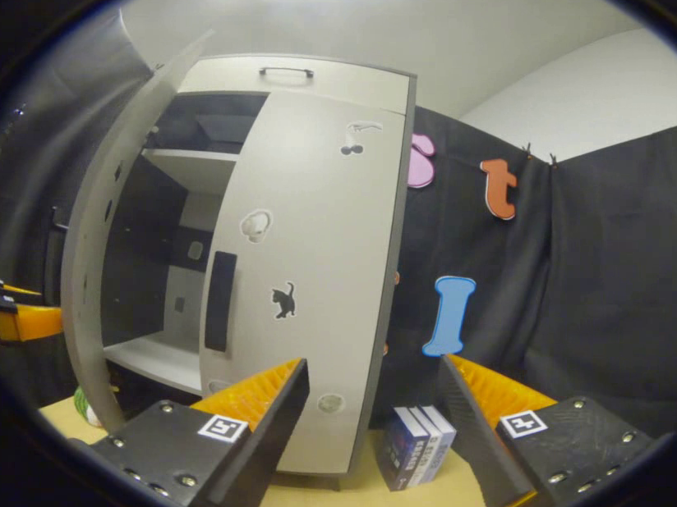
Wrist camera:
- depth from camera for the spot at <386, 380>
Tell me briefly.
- Approximately 32.1 in.
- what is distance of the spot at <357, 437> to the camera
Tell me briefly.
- Looks like 14.5 in.
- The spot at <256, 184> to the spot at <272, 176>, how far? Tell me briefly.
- The distance is about 1.1 in.
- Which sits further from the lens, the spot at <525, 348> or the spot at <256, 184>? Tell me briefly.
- My answer is the spot at <525, 348>.
